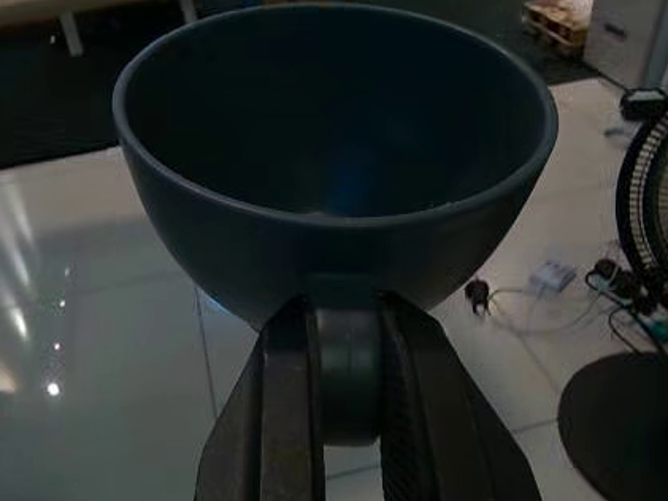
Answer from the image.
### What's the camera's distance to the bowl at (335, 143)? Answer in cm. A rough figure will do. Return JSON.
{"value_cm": 17}

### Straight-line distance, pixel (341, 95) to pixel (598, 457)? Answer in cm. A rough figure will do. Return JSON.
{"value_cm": 91}

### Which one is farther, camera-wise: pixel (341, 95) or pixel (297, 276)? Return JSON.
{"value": "pixel (341, 95)"}

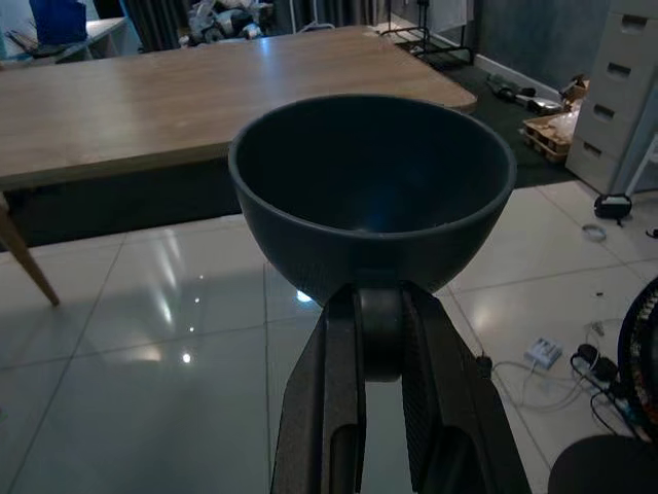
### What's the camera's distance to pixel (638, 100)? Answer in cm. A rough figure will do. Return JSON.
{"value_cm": 124}

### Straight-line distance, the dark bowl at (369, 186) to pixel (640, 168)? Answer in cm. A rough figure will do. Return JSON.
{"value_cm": 150}

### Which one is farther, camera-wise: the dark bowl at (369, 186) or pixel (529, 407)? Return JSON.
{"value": "pixel (529, 407)"}

